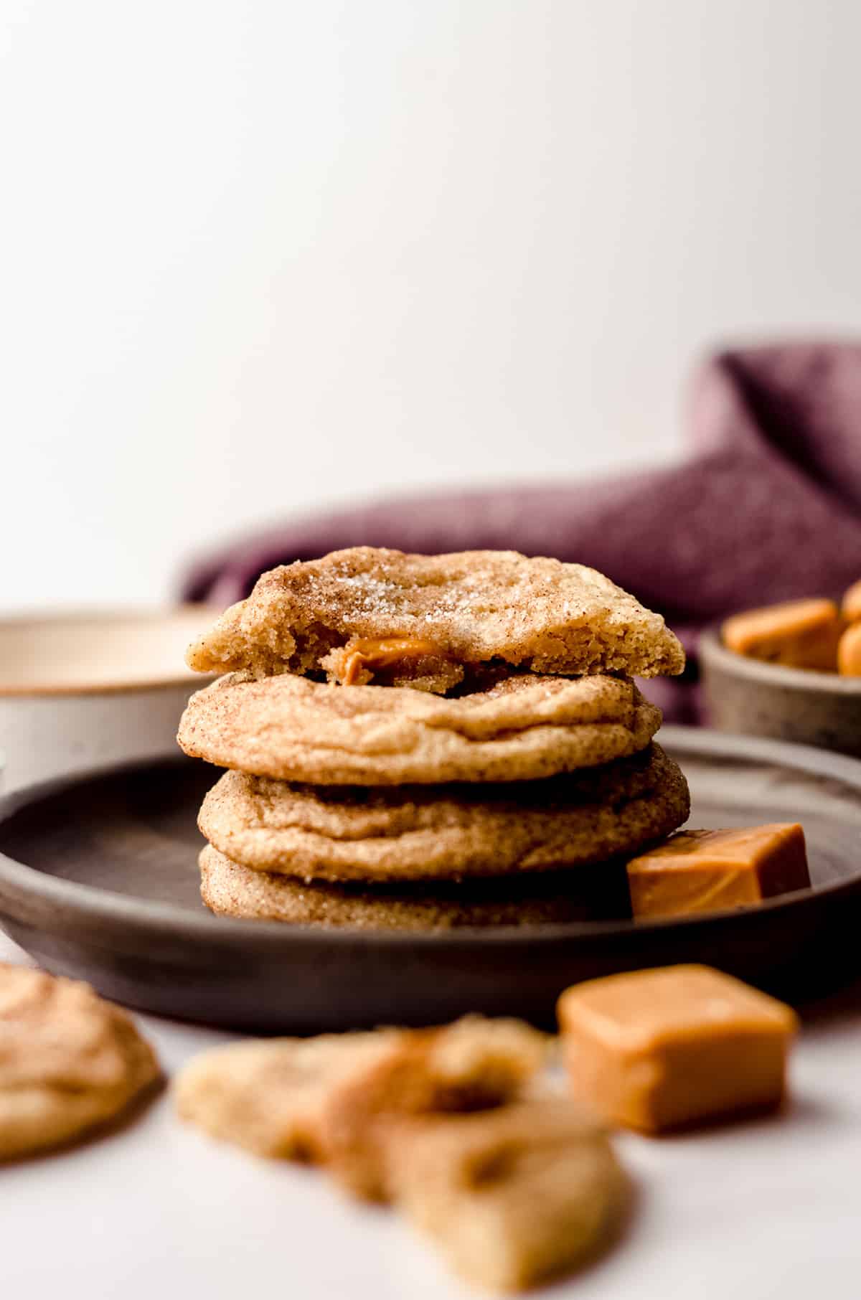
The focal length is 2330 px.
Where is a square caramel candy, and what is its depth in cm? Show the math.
Pixel: (674, 1047)
Endpoints: (562, 1044), (788, 1047)
Span in pixels = √((788 - 562)² + (1047 - 1044)²) = 226 px
Real span ≈ 2.7 cm
Depth = focal length × real span / span in pixels = 2330 × 2.7 / 226 = 27.8 cm
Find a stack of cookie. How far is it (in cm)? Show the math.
Pixel: (428, 739)
Endpoints: (186, 750), (659, 715)
Span in pixels = √((659 - 186)² + (750 - 715)²) = 474 px
Real span ≈ 6.5 cm
Depth = focal length × real span / span in pixels = 2330 × 6.5 / 474 = 32.0 cm
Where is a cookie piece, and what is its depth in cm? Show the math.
Pixel: (436, 620)
Endpoints: (194, 643), (662, 620)
Span in pixels = √((662 - 194)² + (643 - 620)²) = 469 px
Real span ≈ 6.8 cm
Depth = focal length × real span / span in pixels = 2330 × 6.8 / 469 = 33.8 cm
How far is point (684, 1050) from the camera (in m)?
0.271
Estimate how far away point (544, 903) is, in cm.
31.6
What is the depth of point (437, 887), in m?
0.315
